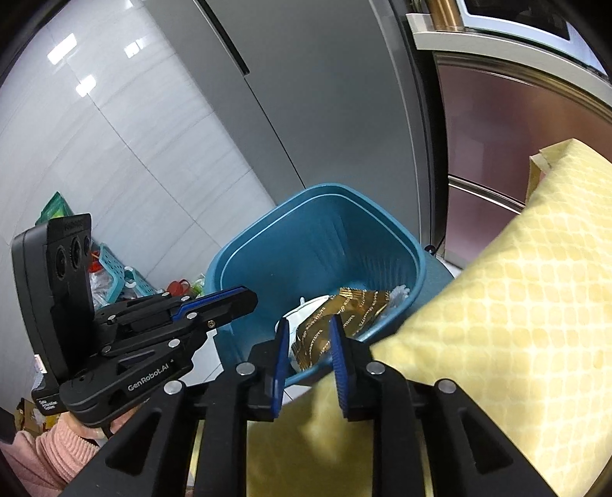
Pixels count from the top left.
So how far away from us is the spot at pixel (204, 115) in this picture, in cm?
91.3 cm
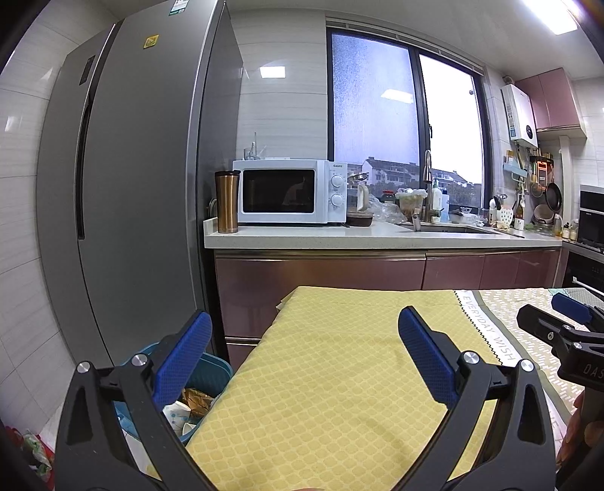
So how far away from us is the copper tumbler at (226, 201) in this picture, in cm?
70.3 cm
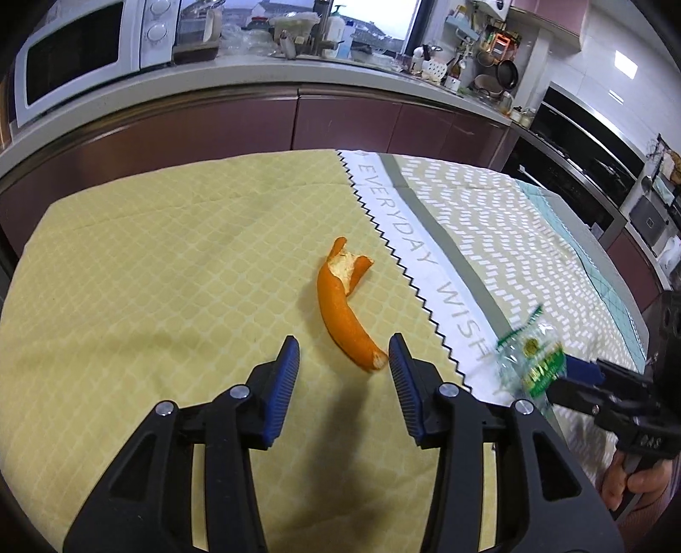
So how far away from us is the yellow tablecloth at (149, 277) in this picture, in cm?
13.4 cm
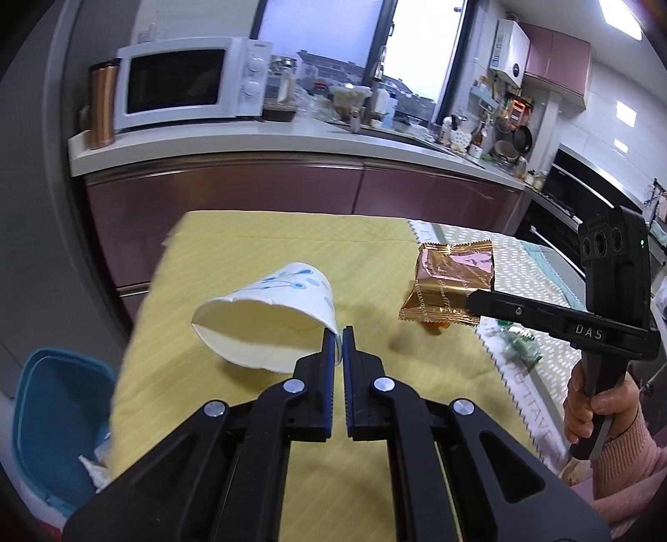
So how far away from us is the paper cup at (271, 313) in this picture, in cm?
14.1 cm
